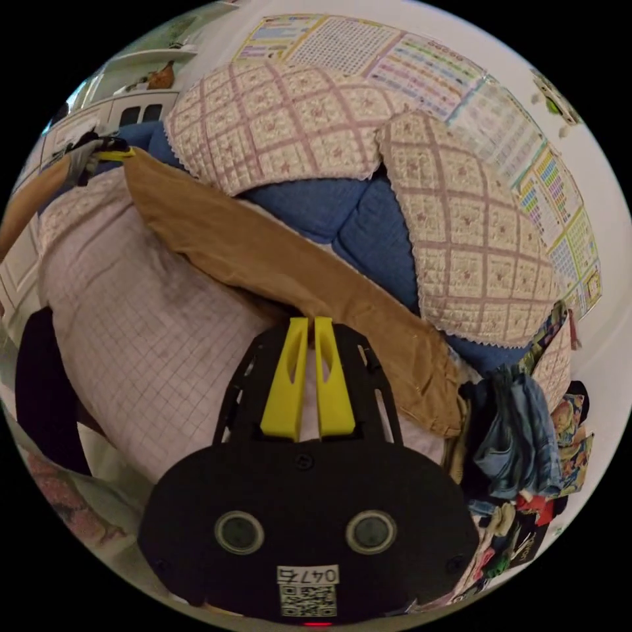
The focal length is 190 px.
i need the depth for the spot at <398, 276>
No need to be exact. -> about 56 cm
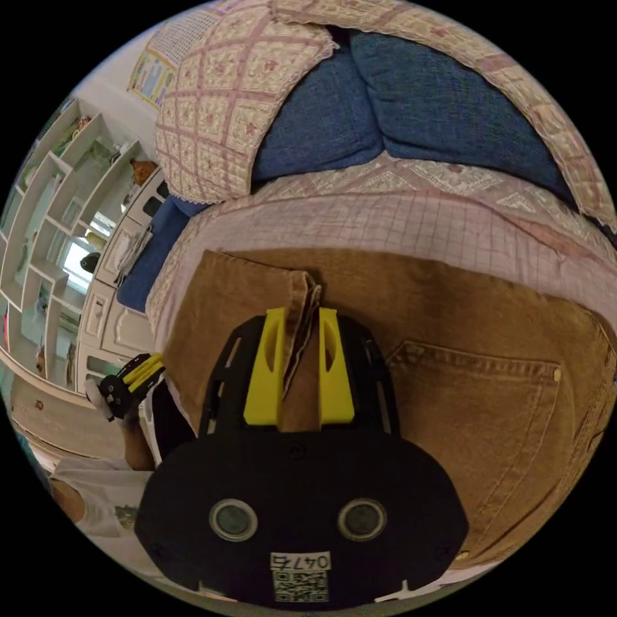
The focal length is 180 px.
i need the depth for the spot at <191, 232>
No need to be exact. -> about 76 cm
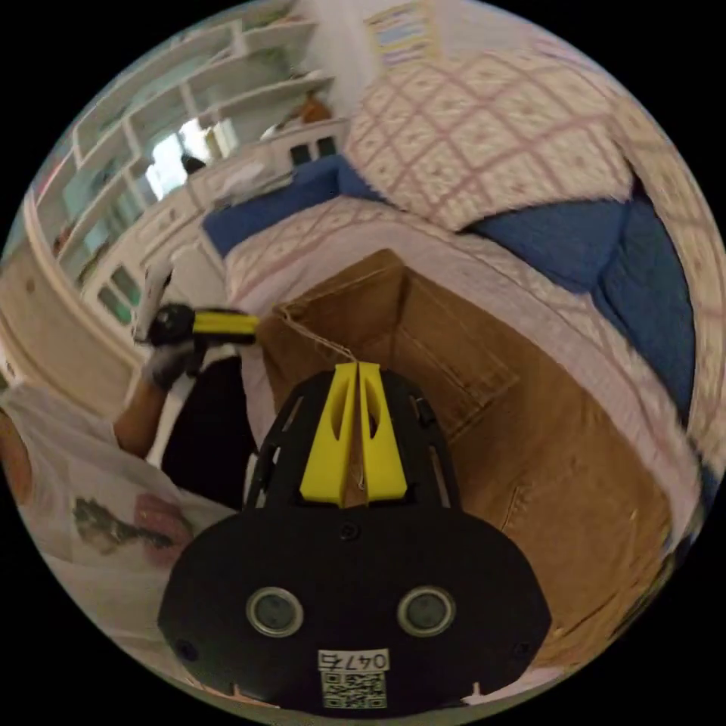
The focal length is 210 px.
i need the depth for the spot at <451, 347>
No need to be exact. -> about 28 cm
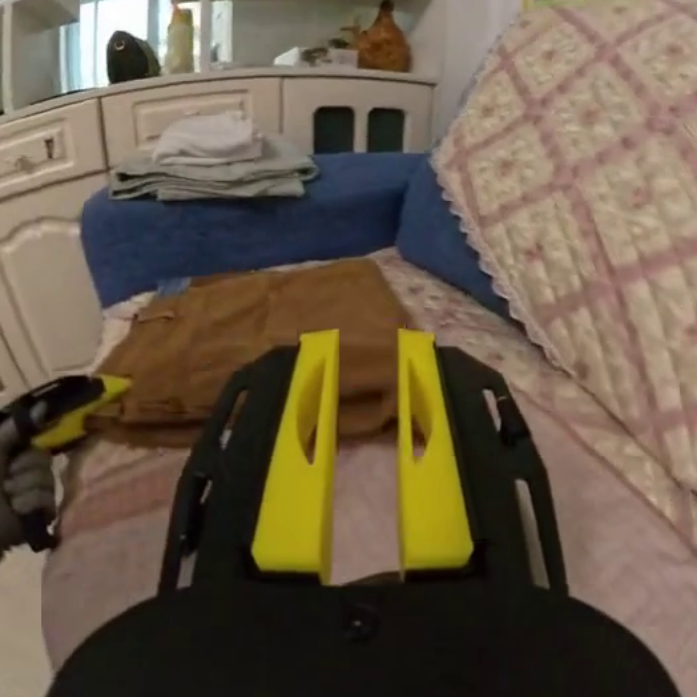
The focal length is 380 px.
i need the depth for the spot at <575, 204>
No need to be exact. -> about 42 cm
